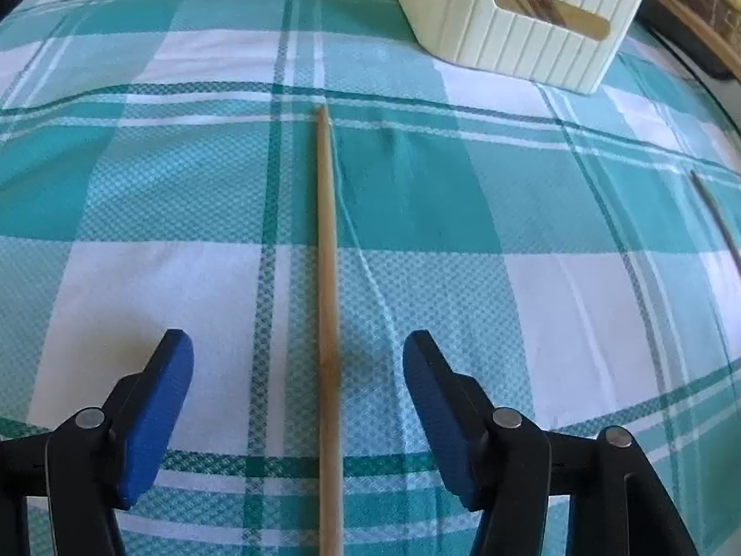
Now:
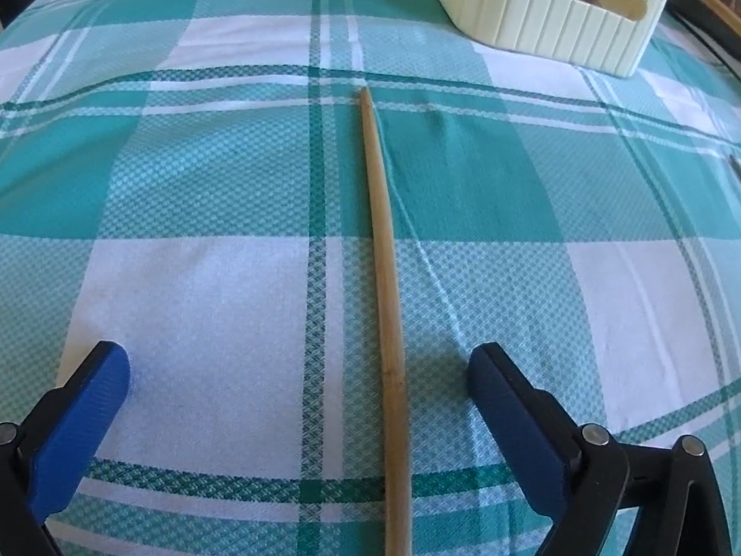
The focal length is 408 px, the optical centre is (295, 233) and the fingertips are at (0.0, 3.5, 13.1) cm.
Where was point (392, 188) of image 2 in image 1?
[340, 200]
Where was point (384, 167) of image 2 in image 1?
[334, 181]
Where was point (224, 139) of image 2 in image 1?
[191, 153]
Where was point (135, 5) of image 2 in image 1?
[116, 15]
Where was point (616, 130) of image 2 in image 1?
[569, 147]
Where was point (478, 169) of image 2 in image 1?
[424, 184]
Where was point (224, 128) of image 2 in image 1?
[191, 141]
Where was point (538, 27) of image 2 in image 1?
[499, 46]
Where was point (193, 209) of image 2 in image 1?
[161, 216]
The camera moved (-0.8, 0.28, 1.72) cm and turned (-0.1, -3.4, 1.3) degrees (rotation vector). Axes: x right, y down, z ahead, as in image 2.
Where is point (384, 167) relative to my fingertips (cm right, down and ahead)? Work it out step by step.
Match in image 1: (334, 181)
Lens distortion: small
Corrected for the turn = (334, 181) rotated by (0.1, 3.4, -1.3) degrees = (357, 179)
Shift in x = 357 - 384 = -27 px
Pixels from centre = 357 - 295 = 62 px
Depth = (focal length · move right - pixels from centre · move ahead) / shift = (408 · (-0.8) - 62 · 1.72) / (-27) = (-326.4 - 106.64) / (-27) = -433.04 / (-27) = 16.0 cm
Right of the camera ≈ 3.6 cm
Down from the camera ≈ -2.7 cm
Offset = (right, down, depth) - fingertips = (3.6, -2.7, 16.0) - (0.0, 3.5, 13.1) = (3.6, -6.2, 2.9) cm
Is that point where the fingertips would close? no
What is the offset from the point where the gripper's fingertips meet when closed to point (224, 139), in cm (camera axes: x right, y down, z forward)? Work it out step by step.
Match in image 1: (191, 153)
Lens distortion: small
Corrected for the turn = (191, 153) rotated by (0.1, 3.4, -1.3) degrees = (215, 155)
Shift in y = 155 - 139 = 16 px
Pixels from centre = 155 - 233 = -78 px
Depth = (focal length · move down - pixels from centre · move ahead) / shift = (408 · 0.28 - (-78) · 1.72) / 16 = (114.24 - (-134.16)) / 16 = 248.4 / 16 = 15.5 cm
Right of the camera = (x - centre x) · depth / focal length = (224 - 295) · 15.5 / 408 = -2.7 cm
Down from the camera = (y - centre y) · depth / focal length = (139 - 233) · 15.5 / 408 = -3.6 cm
Offset = (right, down, depth) - fingertips = (-2.7, -3.6, 15.5) - (0.0, 3.5, 13.1) = (-2.7, -7.1, 2.4) cm
Is that point where the fingertips would close? no
